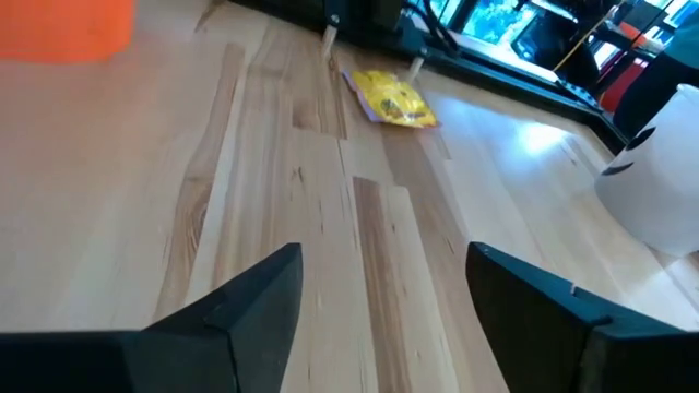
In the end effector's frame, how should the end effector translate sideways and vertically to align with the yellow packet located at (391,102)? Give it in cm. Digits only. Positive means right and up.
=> 2.1, 2.3
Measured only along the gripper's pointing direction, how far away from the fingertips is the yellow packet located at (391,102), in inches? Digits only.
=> 9.3
